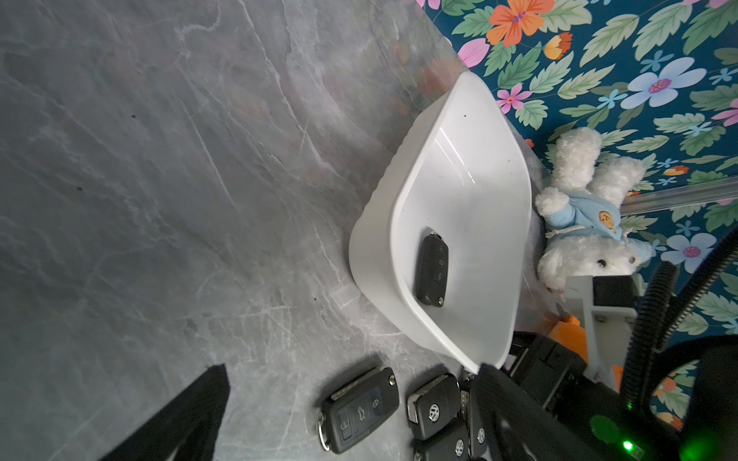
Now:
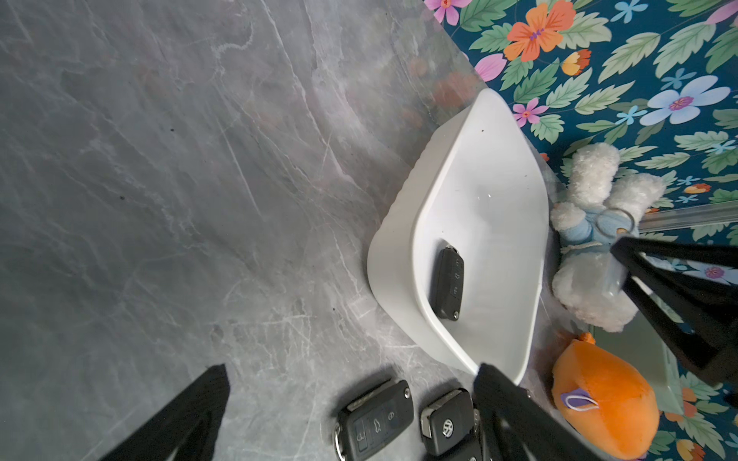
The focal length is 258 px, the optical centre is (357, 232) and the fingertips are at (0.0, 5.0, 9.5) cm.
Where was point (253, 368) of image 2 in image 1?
[230, 362]
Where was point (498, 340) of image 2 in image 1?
[482, 325]
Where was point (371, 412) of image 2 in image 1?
[354, 401]
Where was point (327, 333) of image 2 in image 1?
[308, 324]
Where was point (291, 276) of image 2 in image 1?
[268, 267]
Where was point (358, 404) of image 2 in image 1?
[341, 393]
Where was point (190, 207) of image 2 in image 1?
[156, 197]
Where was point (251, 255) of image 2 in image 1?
[225, 246]
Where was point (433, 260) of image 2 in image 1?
[417, 247]
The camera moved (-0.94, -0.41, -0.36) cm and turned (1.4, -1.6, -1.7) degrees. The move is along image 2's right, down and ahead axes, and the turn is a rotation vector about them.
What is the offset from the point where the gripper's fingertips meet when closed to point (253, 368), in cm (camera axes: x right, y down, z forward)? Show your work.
Same point in image 1: (230, 362)
Lens distortion: small
With the camera's turn undone = (230, 362) rotated by (-1.4, 1.6, 1.7) degrees = (233, 364)
Shift in x = 233 - 253 = -20 px
Pixels from centre = 233 - 357 = -124 px
Depth = (focal length * move right - pixels from centre * move ahead) / shift = (258 * (-0.94) - (-124) * (-0.36)) / (-20) = (-242.52 - 44.64) / (-20) = -287.16 / (-20) = 14.4 cm
Right of the camera ≈ -5.8 cm
Down from the camera ≈ 7.2 cm
From the fingertips = (right, down, depth) - fingertips = (-5.8, 7.2, 14.4) - (0.0, 5.0, 9.5) = (-5.8, 2.2, 4.9) cm
Would closing now pinch that exact spot? no
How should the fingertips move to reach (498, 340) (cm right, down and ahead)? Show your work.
Same point in image 1: (482, 325)
Lens distortion: small
With the camera's turn undone = (482, 325) rotated by (-1.4, 1.6, 1.7) degrees = (489, 337)
Shift in x = 489 - 498 = -9 px, too small to triangulate
Depth ≈ 24.4 cm
Right of the camera ≈ 13.5 cm
Down from the camera ≈ 9.6 cm
From the fingertips = (right, down, depth) - fingertips = (13.5, 9.6, 24.4) - (0.0, 5.0, 9.5) = (13.5, 4.6, 14.9) cm
Would closing now pinch that exact spot? no
